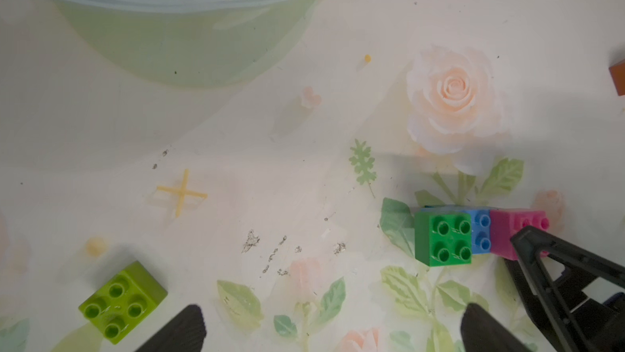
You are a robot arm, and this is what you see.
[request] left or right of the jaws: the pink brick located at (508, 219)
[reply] Right, I think.
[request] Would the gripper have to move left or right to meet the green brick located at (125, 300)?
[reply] Looks like left.
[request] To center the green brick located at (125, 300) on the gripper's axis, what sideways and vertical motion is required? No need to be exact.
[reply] The gripper should go 5 in left and 2 in down.
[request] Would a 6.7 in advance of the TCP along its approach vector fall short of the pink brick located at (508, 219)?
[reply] no
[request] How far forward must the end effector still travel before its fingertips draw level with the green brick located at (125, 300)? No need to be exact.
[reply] 2 in.
